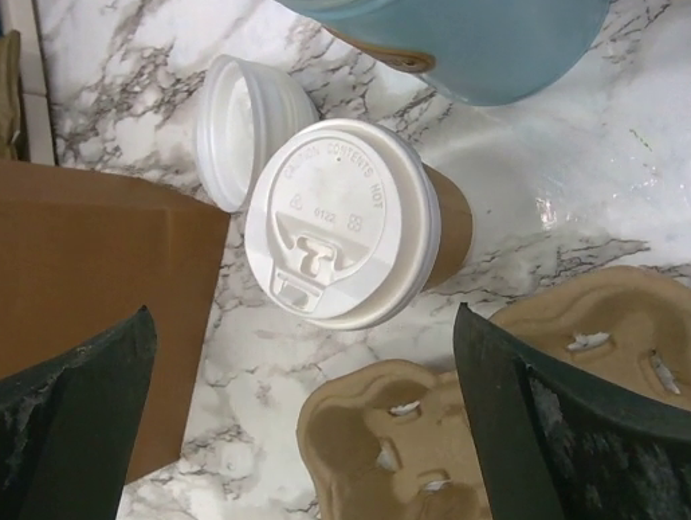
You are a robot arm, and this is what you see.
Report the depth value at the point at [438, 305]. Use m. Tell me briefly.
=> Depth: 0.297 m.
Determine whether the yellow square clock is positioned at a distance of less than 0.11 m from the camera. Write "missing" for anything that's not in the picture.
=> missing
Estimate how far from the lens the point at [263, 492] is. Use m. Tell me briefly.
=> 0.373 m or so.
How far is the coffee from where the picture was taken, in m? Tell me briefly. Write "missing" for anything that's not in the picture.
=> About 0.214 m from the camera.
